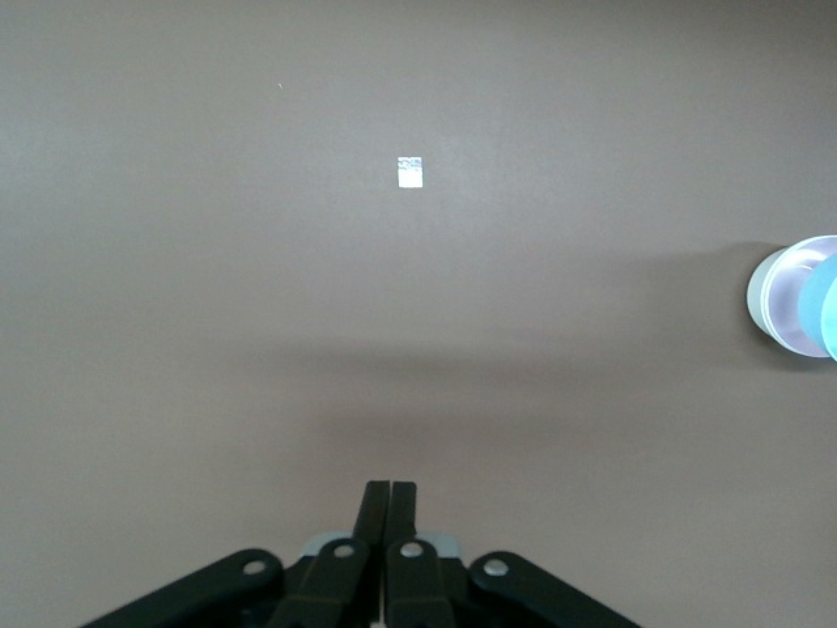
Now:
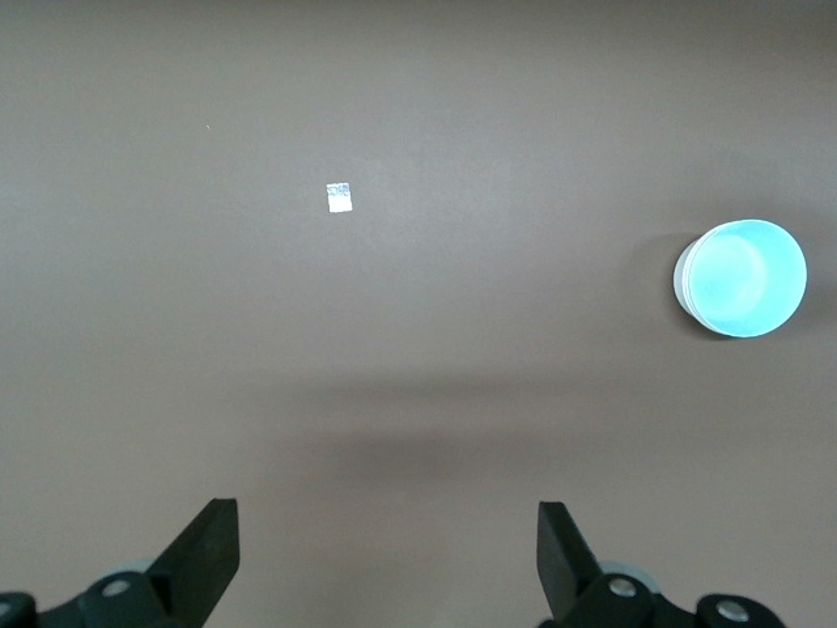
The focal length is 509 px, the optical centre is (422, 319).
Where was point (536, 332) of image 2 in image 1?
[599, 332]
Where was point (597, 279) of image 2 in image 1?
[668, 282]
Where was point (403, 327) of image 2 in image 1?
[462, 313]
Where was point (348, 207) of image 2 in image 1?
[418, 183]
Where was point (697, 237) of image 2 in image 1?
[782, 248]
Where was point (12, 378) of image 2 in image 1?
[60, 328]
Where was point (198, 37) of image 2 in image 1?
out of view
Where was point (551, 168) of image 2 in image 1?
[635, 161]
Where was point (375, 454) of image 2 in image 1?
[420, 440]
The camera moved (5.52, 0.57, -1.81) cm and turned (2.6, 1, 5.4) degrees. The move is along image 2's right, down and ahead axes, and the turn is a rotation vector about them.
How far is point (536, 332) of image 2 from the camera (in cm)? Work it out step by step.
In image 1: (599, 332)
Lens distortion: small
Without the rotation = (599, 332) rotated by (-2.6, -1, -5.4) degrees = (591, 339)
Parallax in x = 591 - 536 = 55 px
Pixels from centre = 591 - 422 = 169 px
Depth = (focal length * move right - pixels from centre * move ahead) / parallax = (509 * 5.52 - 169 * (-1.81)) / 55 = (2809.68 - (-305.89)) / 55 = 3115.57 / 55 = 56.6 cm
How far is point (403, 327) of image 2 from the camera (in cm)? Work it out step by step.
In image 1: (462, 313)
Lens distortion: small
Without the rotation = (462, 313) rotated by (-2.6, -1, -5.4) degrees = (453, 333)
Parallax in x = 453 - 403 = 50 px
Pixels from centre = 453 - 422 = 31 px
Depth = (focal length * move right - pixels from centre * move ahead) / parallax = (509 * 5.52 - 31 * (-1.81)) / 50 = (2809.68 - (-56.11)) / 50 = 2865.79 / 50 = 57.3 cm
